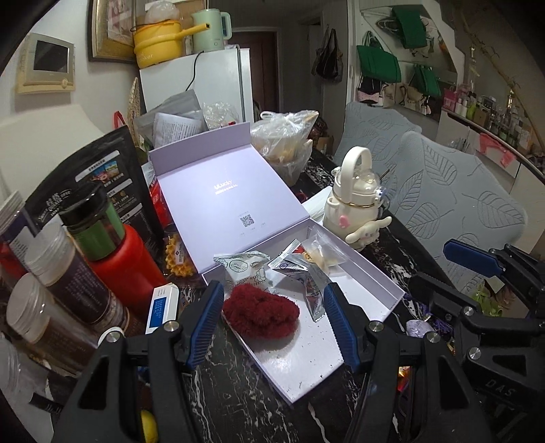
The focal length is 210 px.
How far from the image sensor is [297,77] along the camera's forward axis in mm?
2556

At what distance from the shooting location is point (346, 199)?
30.4cm

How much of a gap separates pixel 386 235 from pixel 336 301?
40.2 cm

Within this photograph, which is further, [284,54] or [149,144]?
[284,54]

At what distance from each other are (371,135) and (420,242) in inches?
21.22

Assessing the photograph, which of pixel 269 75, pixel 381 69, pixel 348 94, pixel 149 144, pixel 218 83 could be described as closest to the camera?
pixel 149 144

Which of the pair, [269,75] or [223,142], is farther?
[269,75]

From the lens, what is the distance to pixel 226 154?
420 mm

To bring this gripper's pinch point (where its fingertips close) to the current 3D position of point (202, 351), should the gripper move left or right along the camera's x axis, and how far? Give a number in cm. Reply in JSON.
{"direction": "left", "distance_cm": 3.0}

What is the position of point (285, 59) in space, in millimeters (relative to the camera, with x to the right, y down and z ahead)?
(237, -2859, 2636)

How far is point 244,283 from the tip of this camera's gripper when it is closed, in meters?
0.164

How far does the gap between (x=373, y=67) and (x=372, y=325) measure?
1952mm

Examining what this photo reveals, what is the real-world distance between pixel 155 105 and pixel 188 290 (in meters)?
0.853

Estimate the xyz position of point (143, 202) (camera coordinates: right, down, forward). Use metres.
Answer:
(-0.225, -0.049, 0.316)

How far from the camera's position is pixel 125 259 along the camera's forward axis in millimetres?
211

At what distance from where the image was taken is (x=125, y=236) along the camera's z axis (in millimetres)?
225

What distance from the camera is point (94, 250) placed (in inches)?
7.01

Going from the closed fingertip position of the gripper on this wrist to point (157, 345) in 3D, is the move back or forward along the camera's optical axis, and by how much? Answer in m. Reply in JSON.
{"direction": "back", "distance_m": 0.068}

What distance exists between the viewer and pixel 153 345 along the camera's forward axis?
0.062 metres

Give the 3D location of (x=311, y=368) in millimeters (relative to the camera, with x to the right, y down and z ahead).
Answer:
(55, 188, 236)

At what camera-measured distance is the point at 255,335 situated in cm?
23.1

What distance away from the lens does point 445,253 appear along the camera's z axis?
0.130 meters

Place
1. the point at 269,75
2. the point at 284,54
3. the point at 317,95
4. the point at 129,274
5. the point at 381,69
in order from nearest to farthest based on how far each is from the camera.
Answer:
the point at 129,274 < the point at 381,69 < the point at 317,95 < the point at 284,54 < the point at 269,75

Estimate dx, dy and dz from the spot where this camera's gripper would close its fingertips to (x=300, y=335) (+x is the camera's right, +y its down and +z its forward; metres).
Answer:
(0.042, 0.118, 0.146)

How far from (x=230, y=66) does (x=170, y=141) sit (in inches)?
22.93

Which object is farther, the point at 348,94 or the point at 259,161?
the point at 348,94

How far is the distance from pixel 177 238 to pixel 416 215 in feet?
1.957
